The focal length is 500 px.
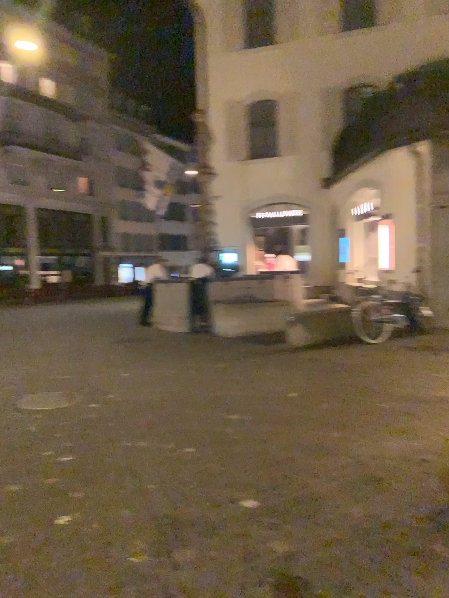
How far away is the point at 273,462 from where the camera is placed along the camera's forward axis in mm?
3670

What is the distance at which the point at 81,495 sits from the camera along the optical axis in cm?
335

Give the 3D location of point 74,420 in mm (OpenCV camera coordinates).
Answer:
(-1466, 1264, 4902)

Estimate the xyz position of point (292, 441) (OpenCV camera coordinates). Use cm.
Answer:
(56, 121, 402)

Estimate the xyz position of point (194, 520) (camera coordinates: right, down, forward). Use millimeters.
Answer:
(-176, 1365, 2967)

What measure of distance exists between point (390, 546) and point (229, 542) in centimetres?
85

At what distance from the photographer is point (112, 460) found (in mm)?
3918

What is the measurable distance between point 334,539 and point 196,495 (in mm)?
975

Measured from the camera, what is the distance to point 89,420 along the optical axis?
16.0ft

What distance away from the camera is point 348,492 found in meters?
3.16

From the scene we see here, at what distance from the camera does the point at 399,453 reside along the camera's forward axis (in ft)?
12.0

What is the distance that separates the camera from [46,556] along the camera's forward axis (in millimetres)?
2674

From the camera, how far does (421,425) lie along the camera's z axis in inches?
162

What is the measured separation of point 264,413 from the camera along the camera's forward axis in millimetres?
4695

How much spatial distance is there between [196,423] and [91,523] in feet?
5.71
